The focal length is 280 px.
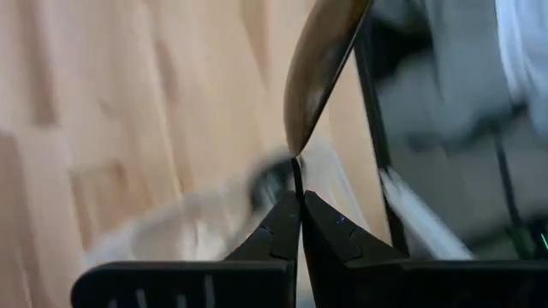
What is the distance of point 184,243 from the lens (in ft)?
0.869

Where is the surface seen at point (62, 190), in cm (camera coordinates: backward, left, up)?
(-23.8, 18.5, -3.0)

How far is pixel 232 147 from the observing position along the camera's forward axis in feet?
0.946

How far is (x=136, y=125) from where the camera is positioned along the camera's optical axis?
0.261m

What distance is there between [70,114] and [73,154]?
0.119 ft

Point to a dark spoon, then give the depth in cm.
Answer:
(318,73), 8.1 cm

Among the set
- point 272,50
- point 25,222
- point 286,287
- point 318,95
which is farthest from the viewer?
point 272,50

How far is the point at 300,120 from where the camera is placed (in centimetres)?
9.1

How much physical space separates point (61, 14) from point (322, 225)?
30.9cm

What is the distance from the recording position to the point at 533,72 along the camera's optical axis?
58.5cm

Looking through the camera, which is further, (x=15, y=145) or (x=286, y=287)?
(x=15, y=145)

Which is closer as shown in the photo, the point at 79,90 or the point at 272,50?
the point at 79,90

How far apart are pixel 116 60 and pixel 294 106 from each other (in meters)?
0.243

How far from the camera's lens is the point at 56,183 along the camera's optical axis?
0.778ft

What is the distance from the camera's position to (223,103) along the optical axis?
0.289m

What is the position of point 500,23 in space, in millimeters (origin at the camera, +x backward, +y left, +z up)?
(-589, -483, 285)

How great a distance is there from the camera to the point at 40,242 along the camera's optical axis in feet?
0.754
